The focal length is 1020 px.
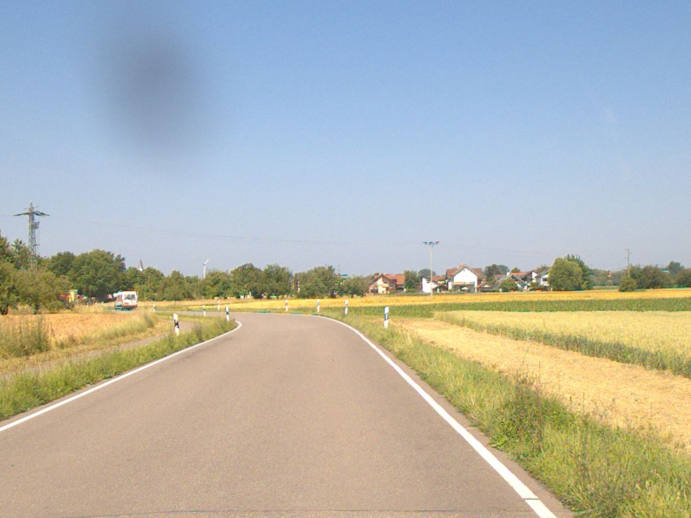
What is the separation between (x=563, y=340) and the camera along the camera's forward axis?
1409 inches

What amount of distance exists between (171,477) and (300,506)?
5.63ft

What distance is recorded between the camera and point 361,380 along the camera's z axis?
18149mm

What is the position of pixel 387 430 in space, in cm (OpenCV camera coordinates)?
(47, 184, 1138)

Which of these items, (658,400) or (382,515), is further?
(658,400)

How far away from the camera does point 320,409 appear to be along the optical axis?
44.0 ft

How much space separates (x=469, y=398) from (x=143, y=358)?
13471 millimetres

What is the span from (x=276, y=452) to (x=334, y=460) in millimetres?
733

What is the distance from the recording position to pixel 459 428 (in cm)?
1158

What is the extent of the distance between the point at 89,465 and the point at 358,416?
419 centimetres

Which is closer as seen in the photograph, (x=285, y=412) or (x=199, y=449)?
(x=199, y=449)

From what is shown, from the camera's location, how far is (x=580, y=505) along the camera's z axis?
735 centimetres

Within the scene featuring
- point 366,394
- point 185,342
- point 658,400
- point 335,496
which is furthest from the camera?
point 185,342

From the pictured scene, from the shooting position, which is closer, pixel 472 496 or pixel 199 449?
pixel 472 496

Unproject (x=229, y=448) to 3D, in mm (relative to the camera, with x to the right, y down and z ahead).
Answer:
(-1138, 1775, 9940)

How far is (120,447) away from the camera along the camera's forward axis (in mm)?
10447

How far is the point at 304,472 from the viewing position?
8673mm

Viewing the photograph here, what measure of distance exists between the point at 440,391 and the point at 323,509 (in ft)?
28.9

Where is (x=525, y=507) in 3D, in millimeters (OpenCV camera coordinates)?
(1300, 1714, 7332)

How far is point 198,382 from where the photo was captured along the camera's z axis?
18.1m

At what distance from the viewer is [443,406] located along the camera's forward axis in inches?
553

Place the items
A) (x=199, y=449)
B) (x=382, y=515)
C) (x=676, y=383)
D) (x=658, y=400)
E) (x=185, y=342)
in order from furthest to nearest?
(x=185, y=342), (x=676, y=383), (x=658, y=400), (x=199, y=449), (x=382, y=515)

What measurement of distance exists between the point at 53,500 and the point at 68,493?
27cm
